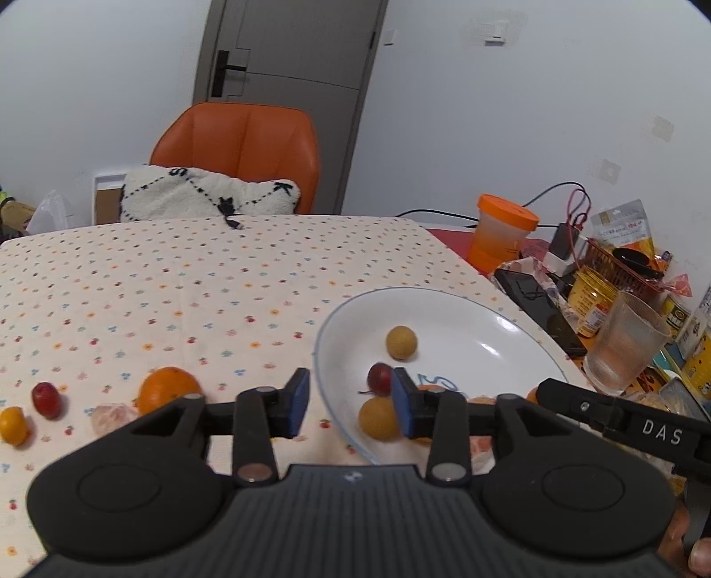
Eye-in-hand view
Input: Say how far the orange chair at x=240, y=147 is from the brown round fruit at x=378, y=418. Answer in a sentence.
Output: Going straight from the orange chair at x=240, y=147 to the brown round fruit at x=378, y=418 covers 870 millimetres.
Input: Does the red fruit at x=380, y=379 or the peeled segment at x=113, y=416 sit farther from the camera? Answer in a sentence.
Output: Seen from the camera, of the red fruit at x=380, y=379 and the peeled segment at x=113, y=416 the further one is the red fruit.
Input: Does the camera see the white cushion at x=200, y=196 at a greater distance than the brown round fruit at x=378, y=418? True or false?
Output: true
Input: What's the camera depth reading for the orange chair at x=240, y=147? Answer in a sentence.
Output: The photo places the orange chair at x=240, y=147 at a depth of 824 millimetres.
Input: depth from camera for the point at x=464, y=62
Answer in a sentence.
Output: The distance from the camera to the point at x=464, y=62 comes out to 960 millimetres.
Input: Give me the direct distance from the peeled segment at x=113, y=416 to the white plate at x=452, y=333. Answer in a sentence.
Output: The straight-line distance between the peeled segment at x=113, y=416 and the white plate at x=452, y=333 is 281 millimetres.
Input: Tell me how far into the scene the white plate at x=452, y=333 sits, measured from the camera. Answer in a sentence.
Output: Measured from the camera, the white plate at x=452, y=333 is 298 millimetres away.
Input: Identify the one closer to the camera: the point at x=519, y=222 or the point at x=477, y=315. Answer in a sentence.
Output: When the point at x=519, y=222 and the point at x=477, y=315 are compared by distance to the camera, the closer is the point at x=477, y=315.
